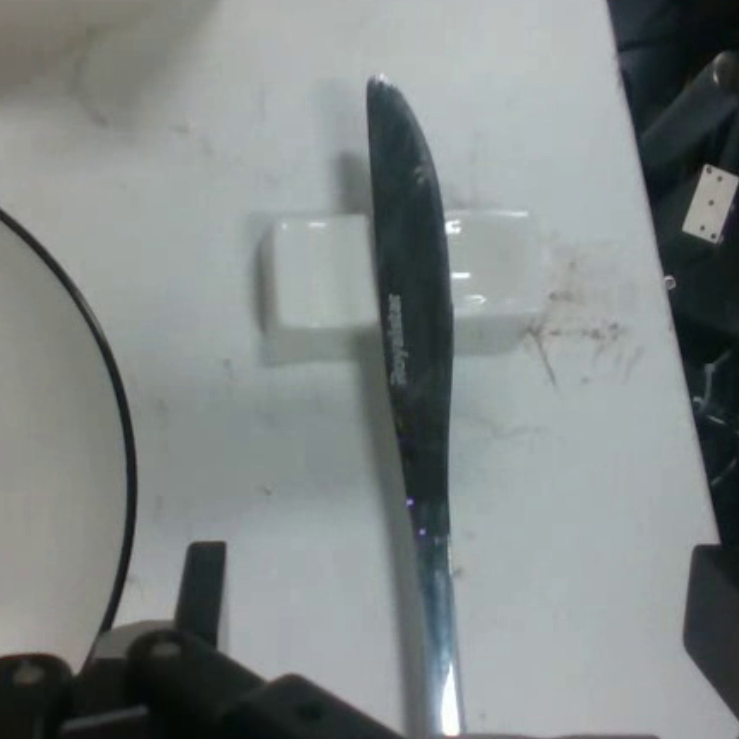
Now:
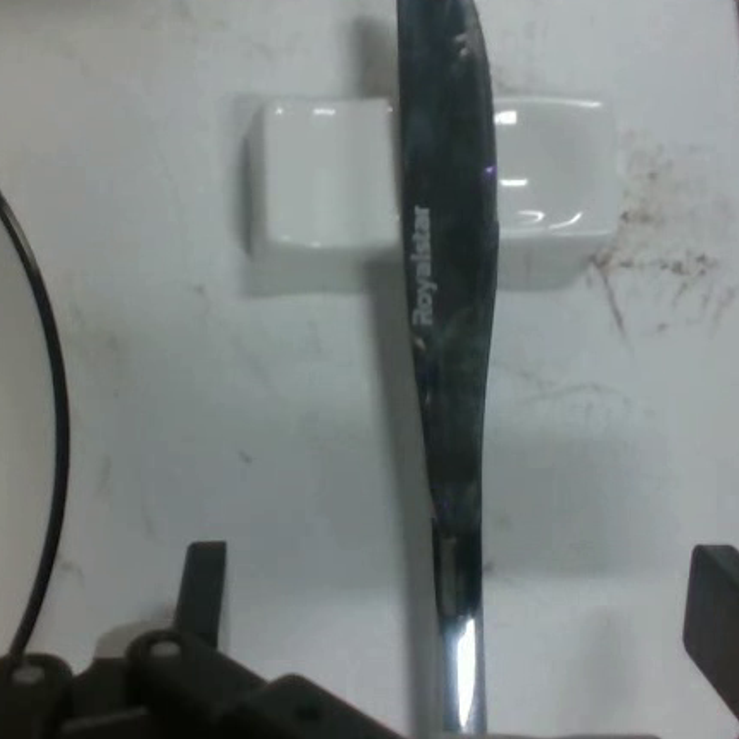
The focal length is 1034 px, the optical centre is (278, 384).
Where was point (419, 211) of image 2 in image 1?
[392, 298]
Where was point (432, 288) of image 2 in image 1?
[405, 356]
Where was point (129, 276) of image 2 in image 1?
[172, 354]
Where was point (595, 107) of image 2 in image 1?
[523, 216]
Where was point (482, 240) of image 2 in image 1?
[441, 318]
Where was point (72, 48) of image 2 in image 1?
[125, 183]
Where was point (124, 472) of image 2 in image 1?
[172, 505]
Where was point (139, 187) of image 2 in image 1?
[178, 286]
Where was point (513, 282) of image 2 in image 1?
[466, 349]
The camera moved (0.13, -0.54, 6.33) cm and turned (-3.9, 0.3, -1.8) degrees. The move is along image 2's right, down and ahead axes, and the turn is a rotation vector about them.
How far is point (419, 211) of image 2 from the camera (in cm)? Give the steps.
Match in image 1: (392, 298)
Lens distortion: small
With the camera's turn undone = (392, 298) rotated by (3.9, -0.3, 1.8) degrees = (391, 230)
Parallax in x = 391 - 419 = -28 px
Pixels from centre = 391 - 278 = 113 px
Depth = (focal length × move right - pixels from centre × move ahead) / parallax = (1034 × 0.13 - 113 × 6.33) / (-28) = (134.42 - 715.29) / (-28) = -580.87 / (-28) = 20.7 cm
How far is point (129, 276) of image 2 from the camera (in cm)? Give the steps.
Match in image 1: (172, 354)
Lens distortion: small
With the camera's turn undone = (172, 354) rotated by (3.9, -0.3, 1.8) degrees = (168, 280)
Parallax in x = 168 - 129 = 39 px
Pixels from centre = 168 - 278 = -110 px
Depth = (focal length × move right - pixels from centre × move ahead) / parallax = (1034 × 0.13 - (-110) × 6.33) / 39 = (134.42 - (-696.3)) / 39 = 830.72 / 39 = 21.3 cm
